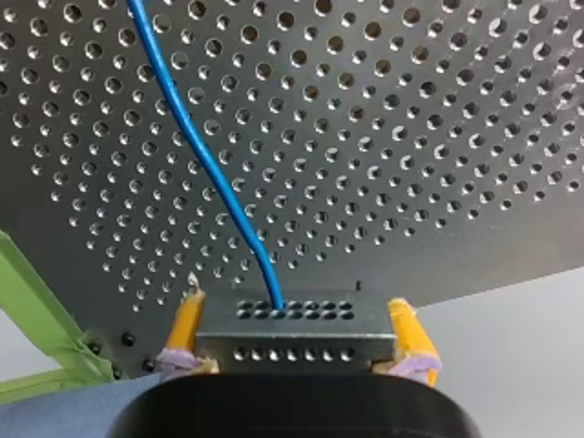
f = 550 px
What is the distance between the camera and pixel column 535, row 395? (in mm) Leave out the unit.
499
How far does pixel column 550, row 181 lie from the point of view of this shot? (in mm) Leave out the unit.
330
Depth-wise, which is further back, pixel column 320, row 203 or pixel column 35, row 387?
pixel column 35, row 387
What's the camera's distance to pixel column 214, row 128? (in mm) Leave out the unit.
315
Distance of pixel column 37, row 176 from the lens? (in mm) Leave out the unit.
328
